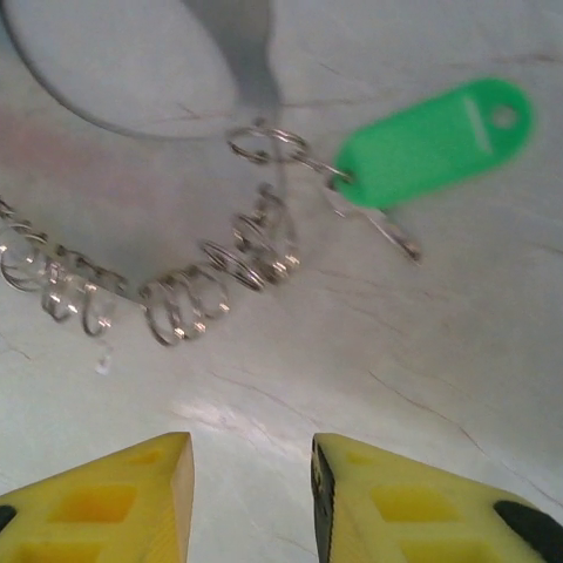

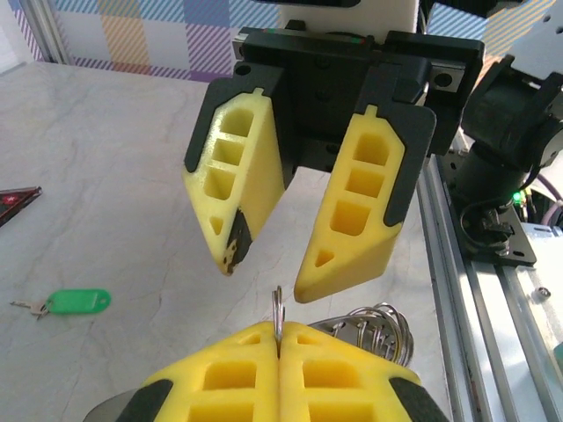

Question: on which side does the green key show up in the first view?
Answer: Right

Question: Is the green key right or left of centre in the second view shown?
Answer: Left

